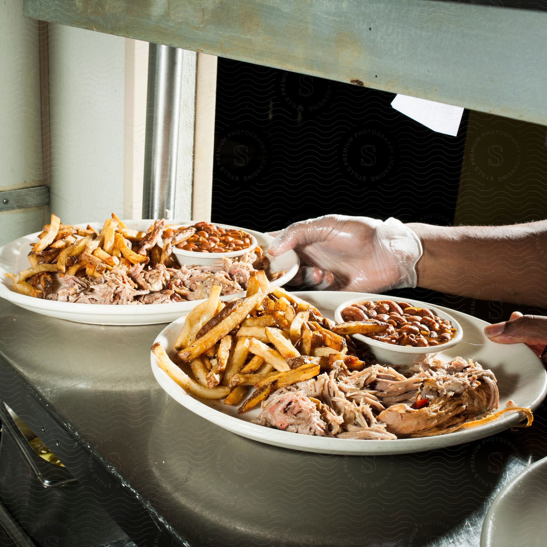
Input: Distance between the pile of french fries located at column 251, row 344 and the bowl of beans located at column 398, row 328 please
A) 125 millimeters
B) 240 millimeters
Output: A
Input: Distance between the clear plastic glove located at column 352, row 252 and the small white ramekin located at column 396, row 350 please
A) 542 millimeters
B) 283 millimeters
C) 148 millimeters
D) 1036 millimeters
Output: B
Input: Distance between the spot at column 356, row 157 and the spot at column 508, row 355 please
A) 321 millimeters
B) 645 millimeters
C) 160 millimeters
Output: B
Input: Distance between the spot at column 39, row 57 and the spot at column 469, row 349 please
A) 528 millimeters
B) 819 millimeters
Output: B
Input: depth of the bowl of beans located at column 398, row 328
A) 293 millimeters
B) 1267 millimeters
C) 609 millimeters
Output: C
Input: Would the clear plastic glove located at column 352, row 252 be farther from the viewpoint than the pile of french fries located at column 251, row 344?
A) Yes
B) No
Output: A
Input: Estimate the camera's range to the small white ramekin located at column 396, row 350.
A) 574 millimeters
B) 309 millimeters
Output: A
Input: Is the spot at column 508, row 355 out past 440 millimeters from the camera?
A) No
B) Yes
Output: B
